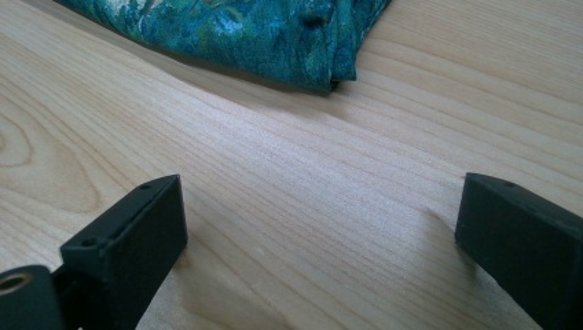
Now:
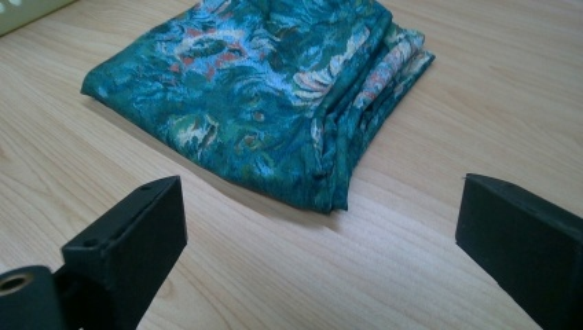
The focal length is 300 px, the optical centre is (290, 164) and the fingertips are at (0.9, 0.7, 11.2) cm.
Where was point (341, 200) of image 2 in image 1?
[346, 62]
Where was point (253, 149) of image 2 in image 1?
[215, 6]
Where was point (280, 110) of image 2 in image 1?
out of view
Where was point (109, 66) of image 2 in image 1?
out of view
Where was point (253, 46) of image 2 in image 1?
out of view
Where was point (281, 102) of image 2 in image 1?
out of view
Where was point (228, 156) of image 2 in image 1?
[182, 23]
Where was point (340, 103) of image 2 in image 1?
out of view
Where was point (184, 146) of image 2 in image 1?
[119, 14]
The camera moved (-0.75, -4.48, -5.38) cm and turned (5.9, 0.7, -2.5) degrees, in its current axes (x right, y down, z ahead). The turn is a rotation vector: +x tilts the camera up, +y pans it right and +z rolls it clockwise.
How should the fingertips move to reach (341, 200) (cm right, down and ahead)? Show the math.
Match in image 1: (346, 62)
Lens distortion: small
Corrected for the turn = (346, 62) rotated by (-5.9, -0.7, 2.5) degrees = (344, 98)
Shift in y = 98 - 200 = -102 px
Pixels from centre = 98 - 164 = -66 px
Depth = (focal length * move down - pixels from centre * move ahead) / shift = (300 * (-4.48) - (-66) * (-5.38)) / (-102) = (-1344 - 355.08) / (-102) = -1699.08 / (-102) = 16.7 cm
Right of the camera = (x - centre x) * depth / focal length = (341 - 290) * 16.7 / 300 = 2.8 cm
Down from the camera = (y - centre y) * depth / focal length = (200 - 164) * 16.7 / 300 = 2.0 cm
Offset = (right, down, depth) - fingertips = (2.8, 2.0, 16.7) - (0.9, 0.7, 11.2) = (1.9, 1.3, 5.5) cm
Between the fingers? no
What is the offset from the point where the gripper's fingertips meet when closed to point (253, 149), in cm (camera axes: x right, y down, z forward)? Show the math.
Match in image 1: (215, 6)
Lens distortion: small
Corrected for the turn = (215, 6) rotated by (-5.9, -0.7, 2.5) degrees = (221, 40)
Shift in y = 40 - 149 = -109 px
Pixels from centre = 40 - 164 = -124 px
Depth = (focal length * move down - pixels from centre * move ahead) / shift = (300 * (-4.48) - (-124) * (-5.38)) / (-109) = (-1344 - 667.12) / (-109) = -2011.12 / (-109) = 18.5 cm
Right of the camera = (x - centre x) * depth / focal length = (253 - 290) * 18.5 / 300 = -2.3 cm
Down from the camera = (y - centre y) * depth / focal length = (149 - 164) * 18.5 / 300 = -0.9 cm
Offset = (right, down, depth) - fingertips = (-2.3, -0.9, 18.5) - (0.9, 0.7, 11.2) = (-3.2, -1.6, 7.3) cm
Between the fingers? no
